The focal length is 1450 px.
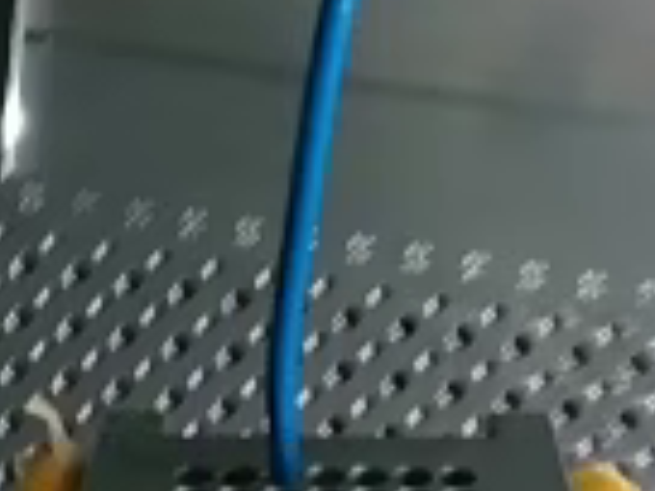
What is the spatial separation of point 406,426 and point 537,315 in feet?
0.20

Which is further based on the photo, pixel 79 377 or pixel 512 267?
pixel 79 377

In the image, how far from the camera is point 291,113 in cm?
49.5

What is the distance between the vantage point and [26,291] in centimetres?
52.2

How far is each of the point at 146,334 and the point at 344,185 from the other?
9.0cm

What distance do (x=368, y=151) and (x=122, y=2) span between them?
0.323 ft

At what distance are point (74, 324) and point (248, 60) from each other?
0.382ft

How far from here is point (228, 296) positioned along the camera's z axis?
511mm

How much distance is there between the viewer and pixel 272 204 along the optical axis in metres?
0.50

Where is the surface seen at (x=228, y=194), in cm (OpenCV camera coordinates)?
(-3.4, -1.8, 50.4)

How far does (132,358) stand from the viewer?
52.0 centimetres

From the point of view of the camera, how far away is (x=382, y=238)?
0.50m

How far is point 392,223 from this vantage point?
496 mm

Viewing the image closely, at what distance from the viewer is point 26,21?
50.4 cm

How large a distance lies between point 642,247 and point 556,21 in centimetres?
8.0

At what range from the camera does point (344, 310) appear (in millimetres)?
505

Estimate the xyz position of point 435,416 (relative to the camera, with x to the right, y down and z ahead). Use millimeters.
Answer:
(38, 60, 505)

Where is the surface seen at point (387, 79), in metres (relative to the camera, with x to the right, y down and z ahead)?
(0.020, -0.056, 0.487)

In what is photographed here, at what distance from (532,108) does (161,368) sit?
160 mm
